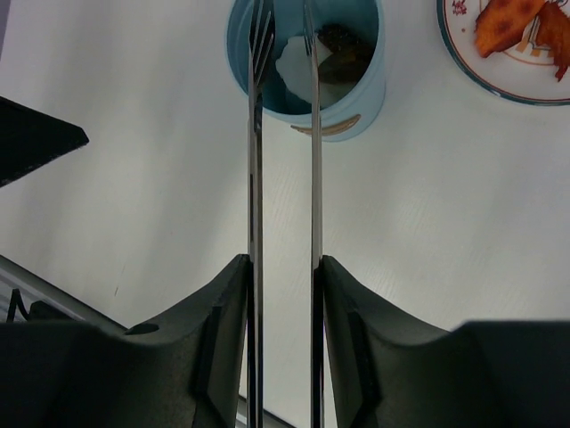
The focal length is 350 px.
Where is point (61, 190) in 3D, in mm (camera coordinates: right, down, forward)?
(-315, -38, 480)

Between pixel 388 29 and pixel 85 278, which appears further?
pixel 85 278

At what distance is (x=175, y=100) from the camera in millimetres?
417

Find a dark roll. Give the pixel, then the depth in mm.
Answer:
(346, 45), 295 mm

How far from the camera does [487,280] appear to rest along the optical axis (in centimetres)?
34.6

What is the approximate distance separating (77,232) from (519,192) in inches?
21.19

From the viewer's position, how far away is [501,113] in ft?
1.070

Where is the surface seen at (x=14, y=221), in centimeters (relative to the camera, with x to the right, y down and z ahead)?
(-40.7, 0.6, 51.2)

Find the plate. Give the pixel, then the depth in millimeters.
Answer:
(472, 69), 316 millimeters

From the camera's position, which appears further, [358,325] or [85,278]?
[85,278]

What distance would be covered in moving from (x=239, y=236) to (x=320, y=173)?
0.122 metres

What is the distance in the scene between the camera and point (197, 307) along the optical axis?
9.0 centimetres

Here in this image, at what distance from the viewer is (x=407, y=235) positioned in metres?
0.362

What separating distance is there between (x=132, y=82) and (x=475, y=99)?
39.0cm

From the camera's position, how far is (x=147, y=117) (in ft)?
1.409

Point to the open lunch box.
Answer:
(367,103)

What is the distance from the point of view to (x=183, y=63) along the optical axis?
0.408m

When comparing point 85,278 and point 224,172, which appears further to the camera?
point 85,278

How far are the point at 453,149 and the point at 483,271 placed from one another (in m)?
0.125

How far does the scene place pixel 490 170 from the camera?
1.097 ft
